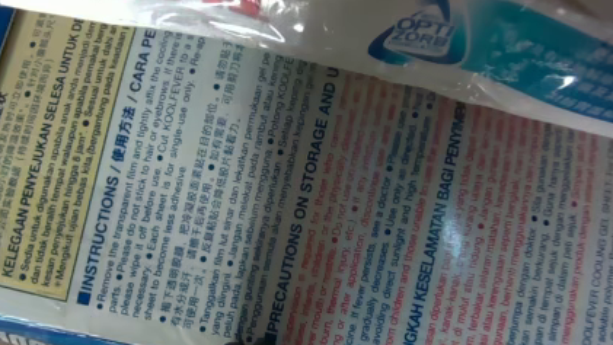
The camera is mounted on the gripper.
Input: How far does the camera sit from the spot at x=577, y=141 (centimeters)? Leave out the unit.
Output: 11.2
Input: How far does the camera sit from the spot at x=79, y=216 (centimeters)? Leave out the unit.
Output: 9.2
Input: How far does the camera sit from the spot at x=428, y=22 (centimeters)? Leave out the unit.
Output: 8.7
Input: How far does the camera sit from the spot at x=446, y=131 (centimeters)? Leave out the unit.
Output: 10.6
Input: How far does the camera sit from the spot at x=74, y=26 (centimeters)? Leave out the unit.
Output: 9.7
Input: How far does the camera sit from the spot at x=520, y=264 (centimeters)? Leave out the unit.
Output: 10.5
